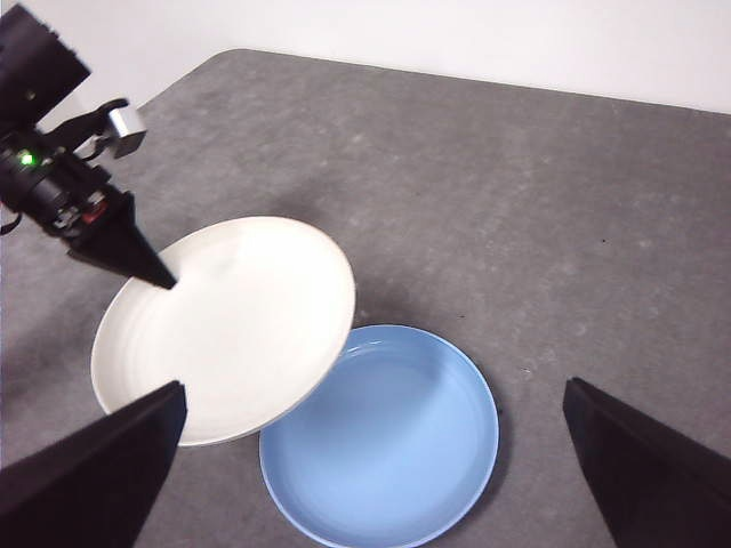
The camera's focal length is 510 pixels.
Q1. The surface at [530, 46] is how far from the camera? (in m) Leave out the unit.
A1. 0.753

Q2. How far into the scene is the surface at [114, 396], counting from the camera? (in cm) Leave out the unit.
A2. 36.1

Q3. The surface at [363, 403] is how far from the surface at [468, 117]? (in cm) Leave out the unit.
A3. 47.9

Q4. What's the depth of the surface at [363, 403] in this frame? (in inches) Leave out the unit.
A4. 18.1

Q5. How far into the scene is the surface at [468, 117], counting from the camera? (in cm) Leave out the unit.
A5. 75.7

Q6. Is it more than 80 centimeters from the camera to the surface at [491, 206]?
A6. nope

